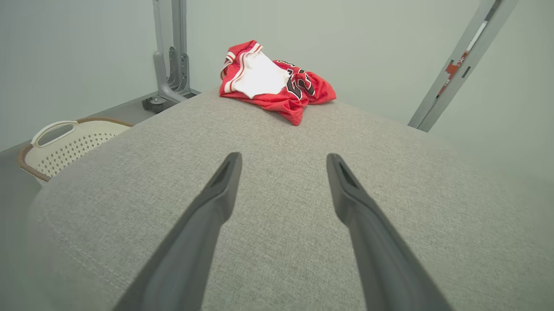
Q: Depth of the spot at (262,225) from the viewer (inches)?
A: Approx. 8 in
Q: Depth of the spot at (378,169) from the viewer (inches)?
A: Approx. 12 in
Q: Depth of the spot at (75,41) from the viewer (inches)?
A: Approx. 22 in
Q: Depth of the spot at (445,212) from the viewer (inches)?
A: Approx. 10 in
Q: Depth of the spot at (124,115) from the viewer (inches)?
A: Approx. 32 in
